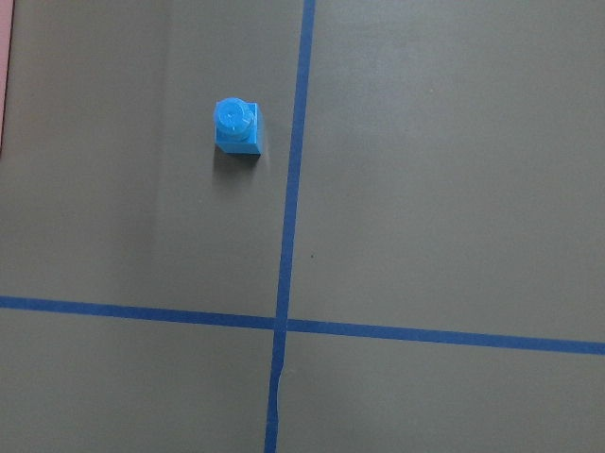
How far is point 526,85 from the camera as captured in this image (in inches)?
14.24

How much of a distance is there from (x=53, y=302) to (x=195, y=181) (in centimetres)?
15.2

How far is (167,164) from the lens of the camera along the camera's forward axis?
1.187ft

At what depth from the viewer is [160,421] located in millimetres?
353

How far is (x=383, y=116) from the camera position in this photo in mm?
362

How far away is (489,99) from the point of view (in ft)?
1.19

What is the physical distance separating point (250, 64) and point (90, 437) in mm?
332

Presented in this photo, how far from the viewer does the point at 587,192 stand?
0.36 metres

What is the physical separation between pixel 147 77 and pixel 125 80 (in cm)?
1.9

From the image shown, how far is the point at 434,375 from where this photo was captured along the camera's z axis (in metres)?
0.35

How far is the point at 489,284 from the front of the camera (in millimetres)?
355

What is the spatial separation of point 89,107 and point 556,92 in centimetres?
38.8

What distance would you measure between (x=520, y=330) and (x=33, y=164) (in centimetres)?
42.3

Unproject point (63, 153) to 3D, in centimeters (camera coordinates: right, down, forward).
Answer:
(-19.9, -6.0, 36.3)

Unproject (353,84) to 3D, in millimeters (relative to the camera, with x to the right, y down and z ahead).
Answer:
(41, -117, 363)

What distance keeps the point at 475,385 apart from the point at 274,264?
0.19m

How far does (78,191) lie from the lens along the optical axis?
36.1 cm

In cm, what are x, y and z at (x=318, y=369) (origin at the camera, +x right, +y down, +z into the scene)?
(1.2, 11.7, 35.4)
